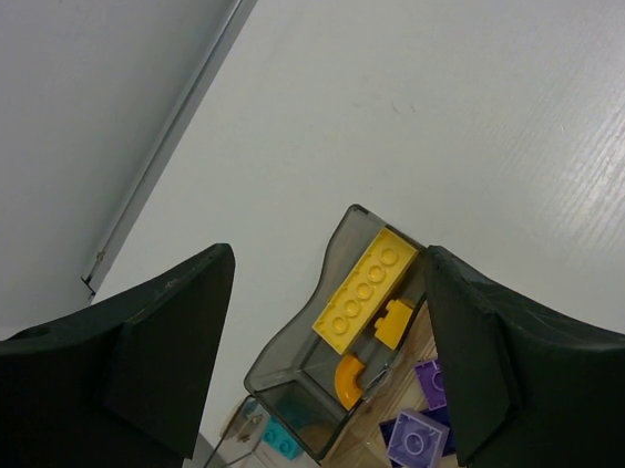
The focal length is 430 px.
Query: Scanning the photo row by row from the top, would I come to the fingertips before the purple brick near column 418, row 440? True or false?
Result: True.
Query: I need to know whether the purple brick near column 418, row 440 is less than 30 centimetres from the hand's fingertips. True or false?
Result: True.
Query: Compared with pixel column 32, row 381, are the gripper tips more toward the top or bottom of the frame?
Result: Top.
